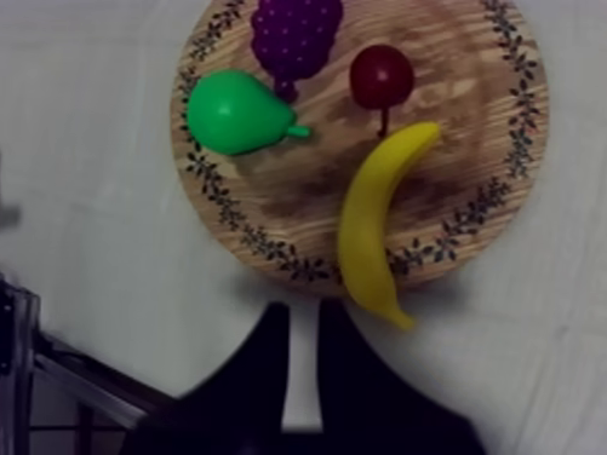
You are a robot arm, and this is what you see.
Give me the range from the camera to the small red fruit at pixel (382, 75).
A. 125.7 cm
B. 78.9 cm
C. 49.5 cm
D. 31.1 cm
D

Measure the small red fruit at pixel (382, 75) to the pear at pixel (233, 113), straight line.
A. 33.9 cm
B. 6.1 cm
C. 19.1 cm
D. 10.7 cm
D

Please determine how far apart point (351, 307) and point (418, 220) are.
A. 4.6 cm
B. 8.3 cm
B

